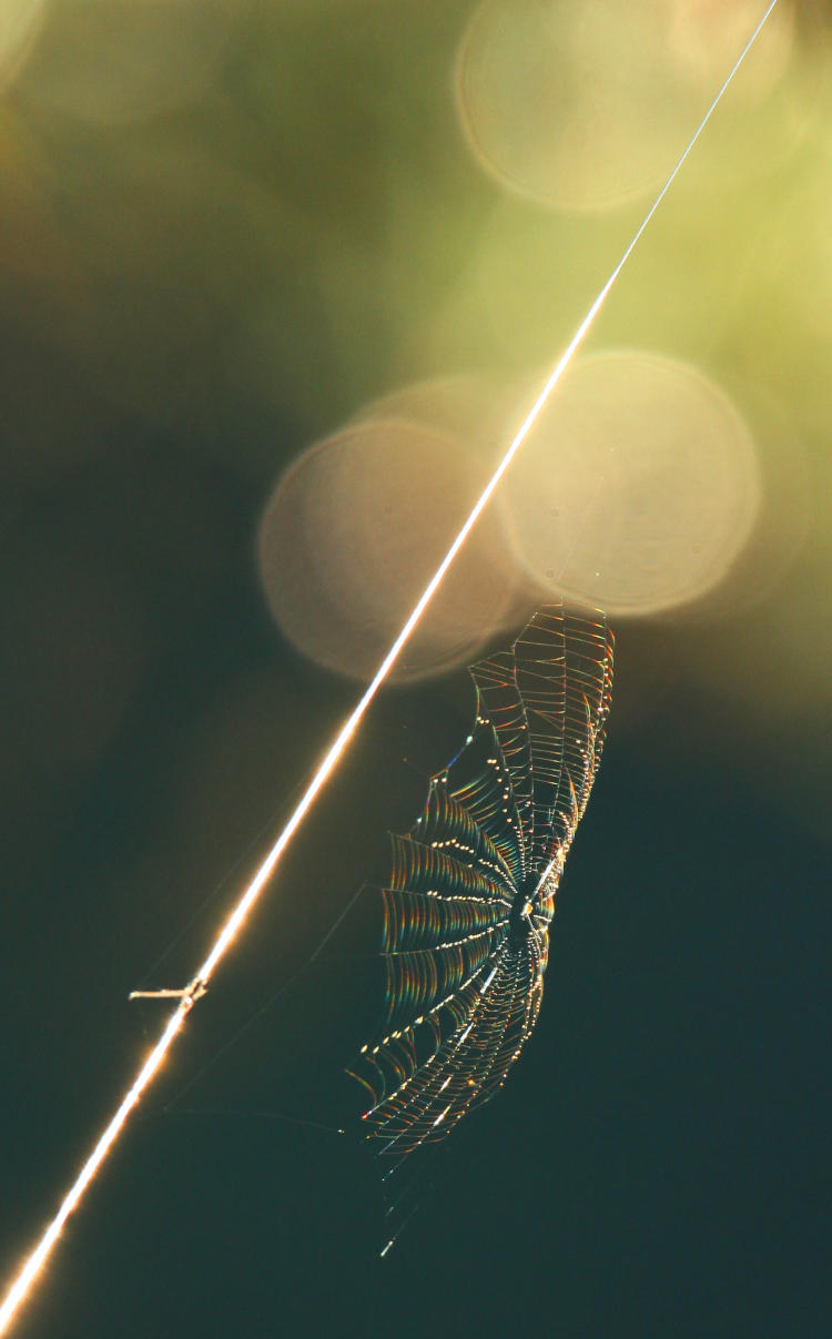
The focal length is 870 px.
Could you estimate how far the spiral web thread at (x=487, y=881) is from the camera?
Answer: Looking through the camera, the spiral web thread at (x=487, y=881) is about 0.212 m away.
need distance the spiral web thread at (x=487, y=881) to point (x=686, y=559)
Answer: The distance from the spiral web thread at (x=487, y=881) to point (x=686, y=559) is 0.099 m.
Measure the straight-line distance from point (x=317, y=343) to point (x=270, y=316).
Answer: The actual distance between point (x=317, y=343) and point (x=270, y=316) is close to 0.011 m.
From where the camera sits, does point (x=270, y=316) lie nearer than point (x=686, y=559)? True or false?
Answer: true
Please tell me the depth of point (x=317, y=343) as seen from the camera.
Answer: Measured from the camera, point (x=317, y=343) is 0.187 m away.
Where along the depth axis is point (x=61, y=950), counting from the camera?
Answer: The z-distance from the camera to point (x=61, y=950) is 0.168 m.
